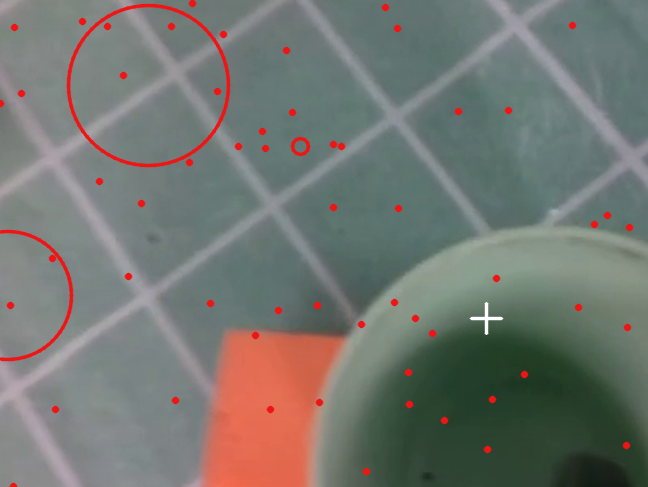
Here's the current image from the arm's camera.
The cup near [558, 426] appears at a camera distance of 24.2 centimeters.
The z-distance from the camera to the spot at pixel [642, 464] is 21.6 centimeters.
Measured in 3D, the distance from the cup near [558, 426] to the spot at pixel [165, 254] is 11.2 centimeters.
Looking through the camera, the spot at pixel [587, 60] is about 26.9 centimeters away.
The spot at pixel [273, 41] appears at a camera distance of 28.0 centimeters.
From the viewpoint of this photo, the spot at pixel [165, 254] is 26.7 centimeters away.
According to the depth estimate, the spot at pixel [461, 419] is 24.3 centimeters from the camera.
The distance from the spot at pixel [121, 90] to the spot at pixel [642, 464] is 17.0 centimeters.
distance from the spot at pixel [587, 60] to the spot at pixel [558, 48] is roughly 0.8 centimeters
